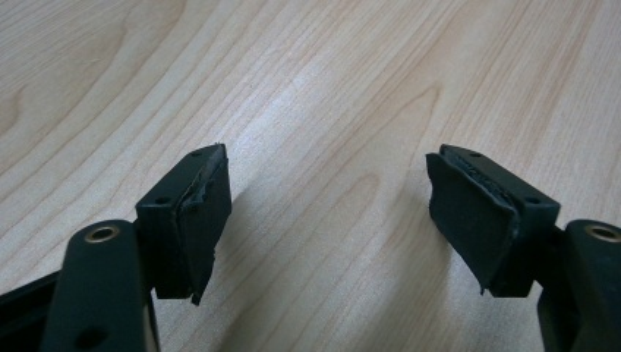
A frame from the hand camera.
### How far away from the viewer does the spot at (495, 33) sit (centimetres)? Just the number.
14.1

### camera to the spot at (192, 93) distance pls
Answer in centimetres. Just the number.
12.5

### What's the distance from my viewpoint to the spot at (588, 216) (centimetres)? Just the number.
10.5

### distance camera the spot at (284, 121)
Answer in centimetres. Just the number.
11.9

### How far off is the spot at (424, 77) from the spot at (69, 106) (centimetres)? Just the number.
14.0

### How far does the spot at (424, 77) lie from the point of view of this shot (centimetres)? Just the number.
12.9

